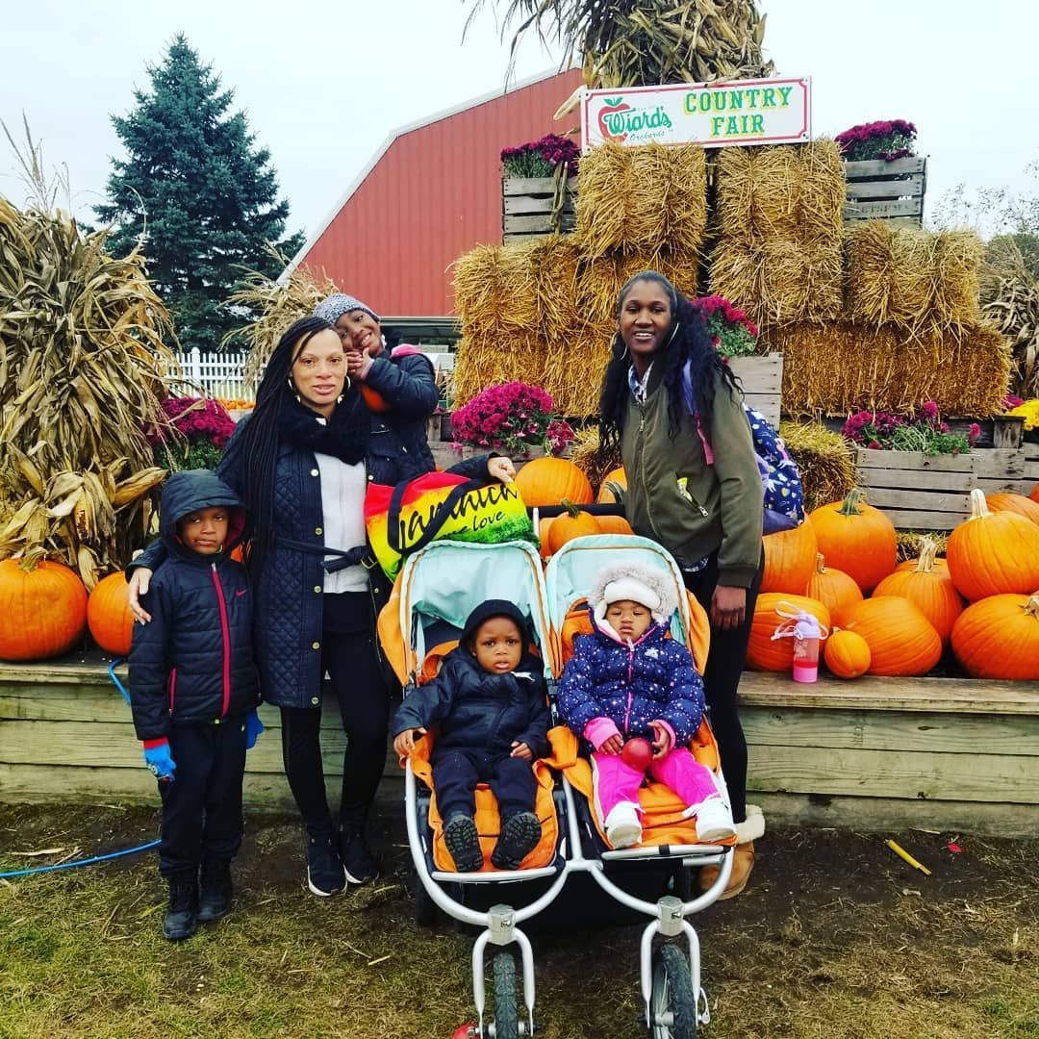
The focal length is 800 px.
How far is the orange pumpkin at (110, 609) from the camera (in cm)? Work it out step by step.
Edges: (107, 575), (120, 657)
Real size ≈ 38.4 cm
Apparent size = √((120 - 107)² + (657 - 575)²) = 83 px
Distance from the camera = focal length × real size / apparent size = 800 × 38.4 / 83 = 370.1 cm
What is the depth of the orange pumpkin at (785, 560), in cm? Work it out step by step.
Edges: (805, 518), (805, 594)
Real size ≈ 37.9 cm
Apparent size = 594 - 518 = 76 px
Distance from the camera = focal length × real size / apparent size = 800 × 37.9 / 76 = 398.9 cm
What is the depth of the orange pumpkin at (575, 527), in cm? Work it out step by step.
Edges: (543, 554), (600, 527)
Real size ≈ 29.4 cm
Apparent size = √((600 - 543)² + (554 - 527)²) = 63 px
Distance from the camera = focal length × real size / apparent size = 800 × 29.4 / 63 = 373.3 cm
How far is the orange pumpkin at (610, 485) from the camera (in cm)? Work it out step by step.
Edges: (612, 470), (612, 502)
Real size ≈ 17.0 cm
Apparent size = 502 - 470 = 32 px
Distance from the camera = focal length × real size / apparent size = 800 × 17.0 / 32 = 425.0 cm
